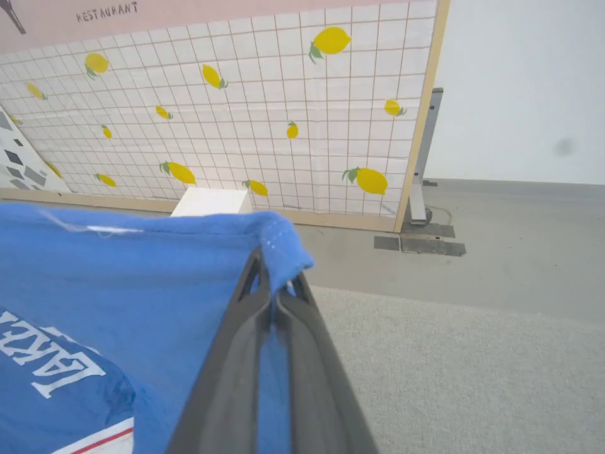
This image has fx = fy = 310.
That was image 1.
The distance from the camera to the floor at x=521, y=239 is 91.6 cm.
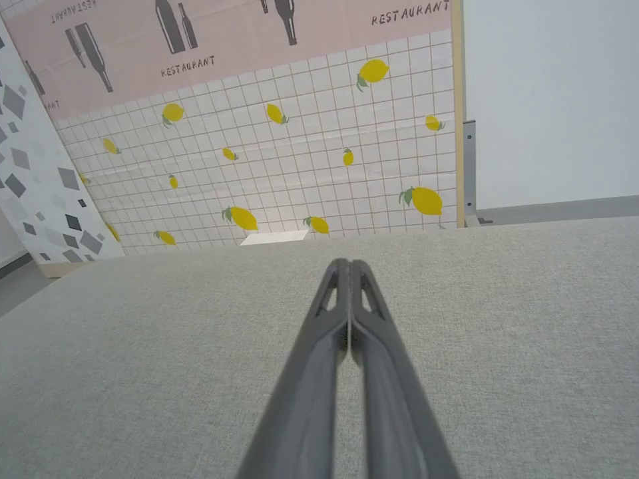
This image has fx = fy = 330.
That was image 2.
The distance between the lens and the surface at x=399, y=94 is 80.0 cm.
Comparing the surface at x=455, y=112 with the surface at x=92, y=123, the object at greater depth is the surface at x=92, y=123.
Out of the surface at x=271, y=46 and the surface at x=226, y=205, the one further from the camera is the surface at x=226, y=205.
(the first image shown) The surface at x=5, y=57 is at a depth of 74.0 cm.
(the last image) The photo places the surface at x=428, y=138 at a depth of 82.8 cm.
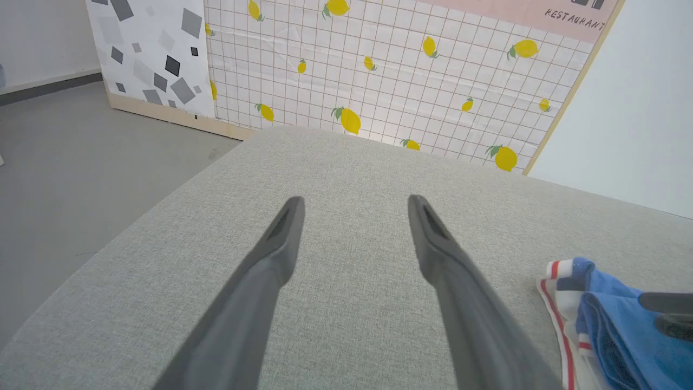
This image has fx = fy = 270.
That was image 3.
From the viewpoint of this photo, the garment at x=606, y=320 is 17.6 cm away.
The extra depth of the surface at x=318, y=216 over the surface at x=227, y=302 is 22.8 cm.
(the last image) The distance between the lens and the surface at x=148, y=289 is 20.8 cm.
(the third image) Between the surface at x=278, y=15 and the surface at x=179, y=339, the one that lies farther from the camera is the surface at x=278, y=15.
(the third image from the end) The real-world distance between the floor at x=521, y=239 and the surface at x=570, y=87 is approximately 38.7 cm.
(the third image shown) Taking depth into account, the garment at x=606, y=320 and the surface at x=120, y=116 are 163.7 cm apart.
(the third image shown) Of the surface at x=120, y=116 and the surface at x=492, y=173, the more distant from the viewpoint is the surface at x=120, y=116.
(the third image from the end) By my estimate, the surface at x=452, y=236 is 93.1 cm from the camera.
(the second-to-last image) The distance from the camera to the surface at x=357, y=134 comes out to 87.2 cm.
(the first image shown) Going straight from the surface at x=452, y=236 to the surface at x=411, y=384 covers 64.5 cm.
